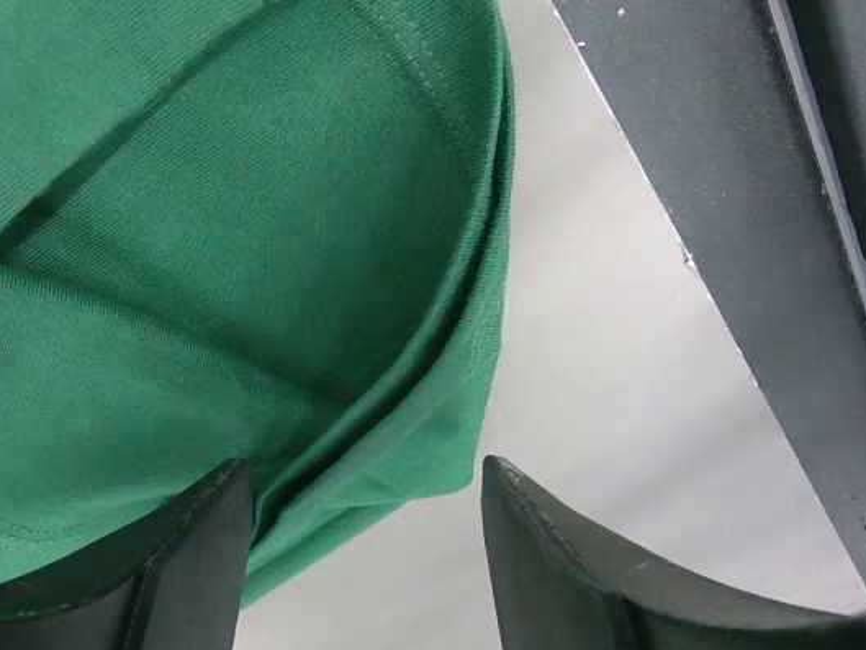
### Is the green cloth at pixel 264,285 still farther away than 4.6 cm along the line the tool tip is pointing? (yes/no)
No

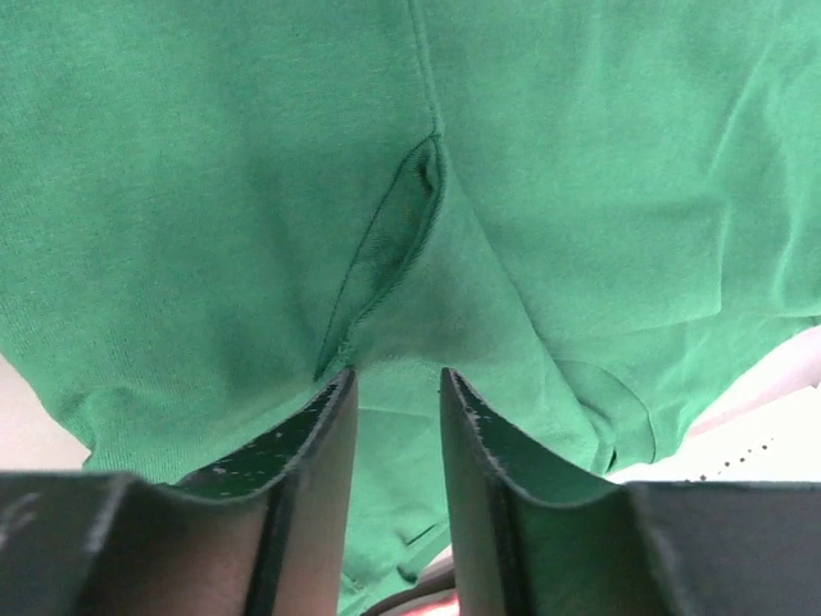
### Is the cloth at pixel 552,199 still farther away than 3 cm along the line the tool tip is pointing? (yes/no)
Yes

